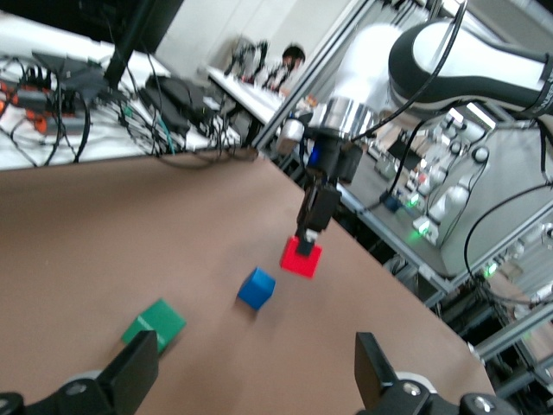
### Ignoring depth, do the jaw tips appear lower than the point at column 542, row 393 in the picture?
No.

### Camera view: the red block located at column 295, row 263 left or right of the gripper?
Right.

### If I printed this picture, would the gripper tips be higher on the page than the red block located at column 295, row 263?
No.

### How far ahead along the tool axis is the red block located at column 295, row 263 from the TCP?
0.375 m.

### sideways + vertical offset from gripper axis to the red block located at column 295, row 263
0.035 m right; 0.055 m down.

